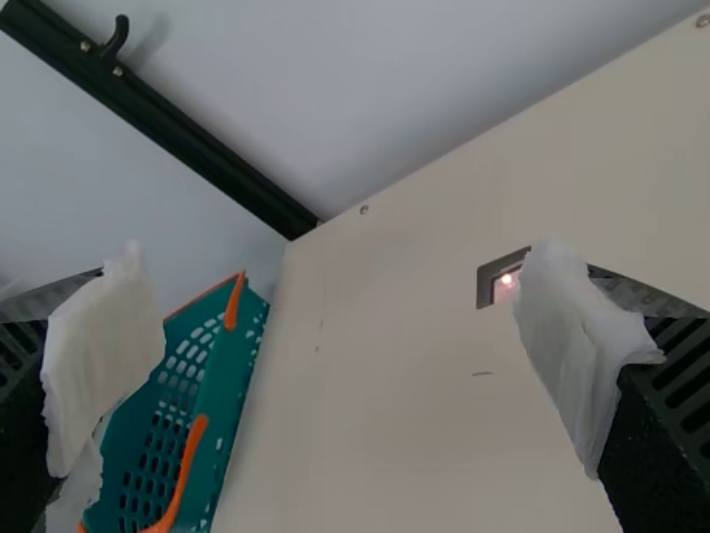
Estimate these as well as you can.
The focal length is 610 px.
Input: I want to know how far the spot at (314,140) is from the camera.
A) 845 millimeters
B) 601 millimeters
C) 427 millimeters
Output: A) 845 millimeters
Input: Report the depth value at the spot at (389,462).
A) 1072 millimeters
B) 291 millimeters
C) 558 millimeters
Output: C) 558 millimeters
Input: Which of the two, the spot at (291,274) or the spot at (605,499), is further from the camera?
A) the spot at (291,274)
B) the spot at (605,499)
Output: A) the spot at (291,274)
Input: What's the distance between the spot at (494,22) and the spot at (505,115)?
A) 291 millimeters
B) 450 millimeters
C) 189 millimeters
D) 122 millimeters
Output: D) 122 millimeters
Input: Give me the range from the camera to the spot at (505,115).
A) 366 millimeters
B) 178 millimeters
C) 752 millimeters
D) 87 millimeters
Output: C) 752 millimeters
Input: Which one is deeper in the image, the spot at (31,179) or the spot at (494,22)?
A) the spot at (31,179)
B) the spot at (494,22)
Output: A) the spot at (31,179)
